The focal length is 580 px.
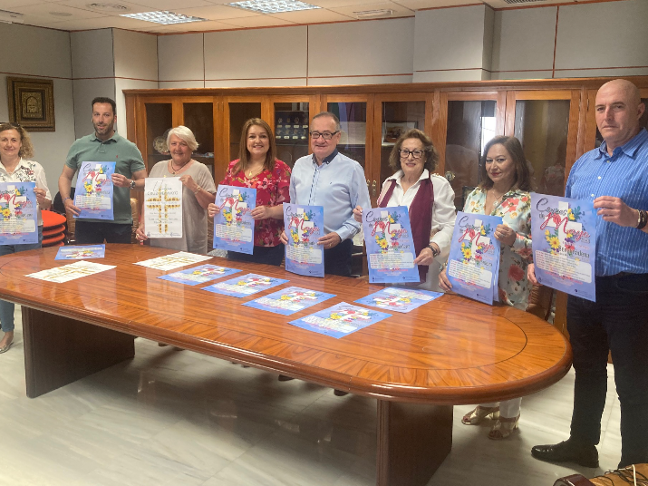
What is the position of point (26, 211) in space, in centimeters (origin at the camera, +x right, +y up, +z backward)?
(-189, 20, -368)

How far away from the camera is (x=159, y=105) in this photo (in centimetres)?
586

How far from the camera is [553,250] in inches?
93.1

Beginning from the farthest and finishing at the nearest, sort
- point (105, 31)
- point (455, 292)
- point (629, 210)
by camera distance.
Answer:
point (105, 31)
point (455, 292)
point (629, 210)

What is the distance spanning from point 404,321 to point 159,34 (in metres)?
5.16

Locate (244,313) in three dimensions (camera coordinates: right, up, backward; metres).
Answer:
(-0.34, -0.30, -2.43)

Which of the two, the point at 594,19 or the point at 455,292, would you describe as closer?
the point at 455,292

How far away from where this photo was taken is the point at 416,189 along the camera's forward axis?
3013 mm

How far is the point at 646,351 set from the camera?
2.29 m

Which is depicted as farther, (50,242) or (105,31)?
(105,31)

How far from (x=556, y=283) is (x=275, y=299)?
121 centimetres

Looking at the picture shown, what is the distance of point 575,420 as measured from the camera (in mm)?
2673

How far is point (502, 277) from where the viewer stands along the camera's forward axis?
9.31ft

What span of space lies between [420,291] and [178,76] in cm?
454

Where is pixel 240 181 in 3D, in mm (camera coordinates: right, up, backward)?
(-499, 366, -3454)

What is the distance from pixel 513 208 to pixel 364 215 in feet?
2.29

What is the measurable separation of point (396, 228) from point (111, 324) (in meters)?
1.33

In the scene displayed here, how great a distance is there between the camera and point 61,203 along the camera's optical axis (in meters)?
5.58

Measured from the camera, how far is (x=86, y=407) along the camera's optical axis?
10.6 feet

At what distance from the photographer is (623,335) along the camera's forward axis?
7.55 ft

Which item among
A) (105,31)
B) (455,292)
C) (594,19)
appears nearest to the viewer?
(455,292)

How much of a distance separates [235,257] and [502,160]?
1691mm

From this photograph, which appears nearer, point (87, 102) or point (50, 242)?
point (50, 242)
